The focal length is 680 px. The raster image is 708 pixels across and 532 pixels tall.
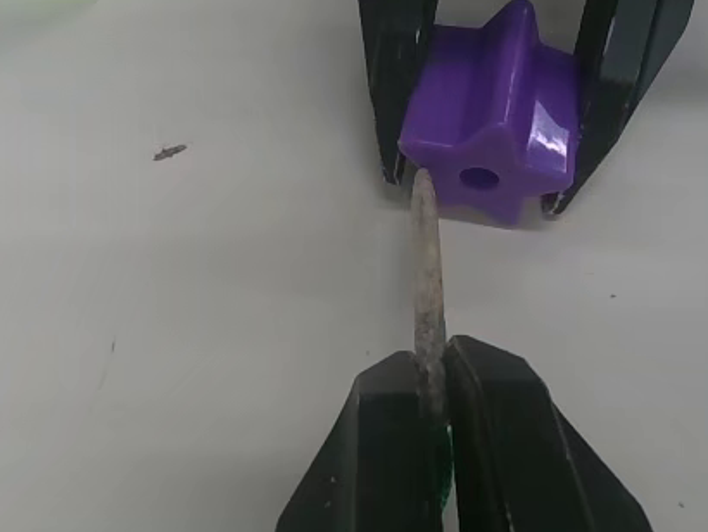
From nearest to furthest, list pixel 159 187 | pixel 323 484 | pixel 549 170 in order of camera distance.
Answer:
pixel 323 484 → pixel 549 170 → pixel 159 187

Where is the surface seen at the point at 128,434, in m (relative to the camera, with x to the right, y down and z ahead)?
(-0.044, 0.033, 0.131)

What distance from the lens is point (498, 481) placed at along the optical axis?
6.5 cm

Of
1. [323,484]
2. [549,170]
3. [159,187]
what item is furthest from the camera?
[159,187]

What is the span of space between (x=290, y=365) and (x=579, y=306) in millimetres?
59

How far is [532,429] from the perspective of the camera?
0.233 ft

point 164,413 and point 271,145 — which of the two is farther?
point 271,145

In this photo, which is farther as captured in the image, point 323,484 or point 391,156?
point 391,156

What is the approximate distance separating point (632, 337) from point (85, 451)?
11.0 cm

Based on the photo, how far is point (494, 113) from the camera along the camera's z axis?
0.121 metres

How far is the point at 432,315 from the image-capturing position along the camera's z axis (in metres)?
0.110

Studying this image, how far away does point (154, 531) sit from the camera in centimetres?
12.3

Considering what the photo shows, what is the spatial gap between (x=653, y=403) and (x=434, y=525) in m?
0.081

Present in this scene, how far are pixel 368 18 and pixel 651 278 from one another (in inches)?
3.00

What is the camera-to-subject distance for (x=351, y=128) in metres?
0.156

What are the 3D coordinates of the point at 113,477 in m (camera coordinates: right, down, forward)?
(-0.046, 0.040, 0.128)

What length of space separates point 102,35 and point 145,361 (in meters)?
0.089

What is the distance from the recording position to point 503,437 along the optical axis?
0.070 m

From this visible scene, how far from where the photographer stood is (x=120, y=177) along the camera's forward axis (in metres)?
0.157

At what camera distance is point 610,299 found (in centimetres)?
13.5

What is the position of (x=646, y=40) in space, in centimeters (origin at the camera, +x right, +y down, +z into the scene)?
(5.2, -4.0, 12.0)

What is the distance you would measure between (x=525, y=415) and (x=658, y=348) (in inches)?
2.76
